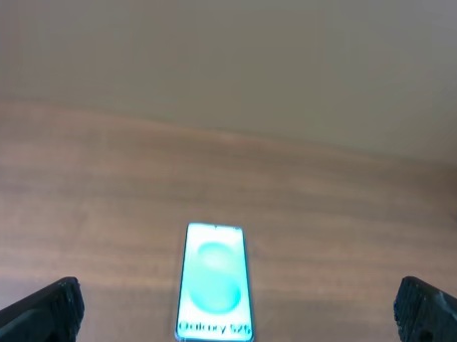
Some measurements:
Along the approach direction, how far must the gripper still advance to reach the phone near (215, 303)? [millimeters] 151 mm
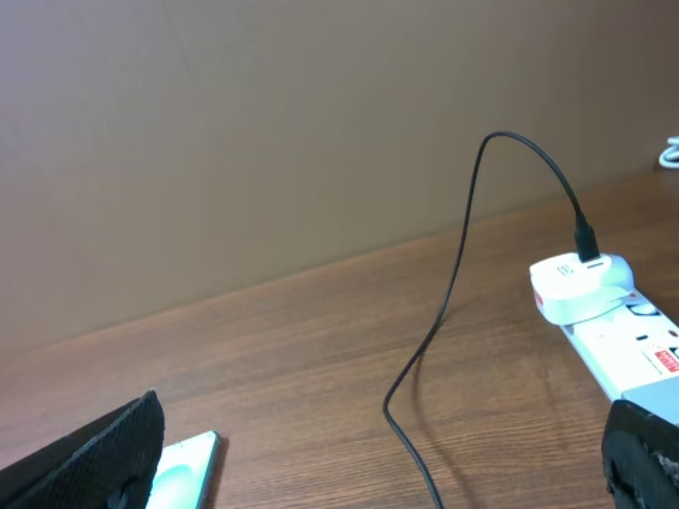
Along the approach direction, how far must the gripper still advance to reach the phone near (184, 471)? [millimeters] 184 mm
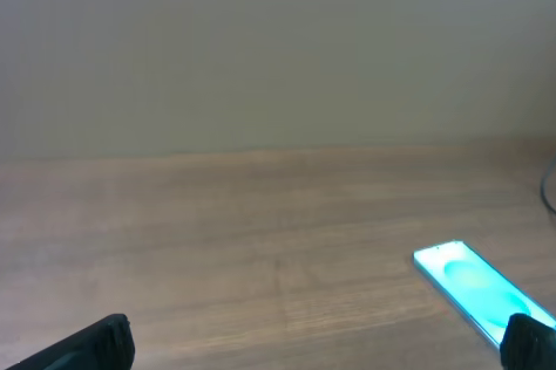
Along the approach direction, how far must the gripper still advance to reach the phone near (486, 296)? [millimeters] 209 mm
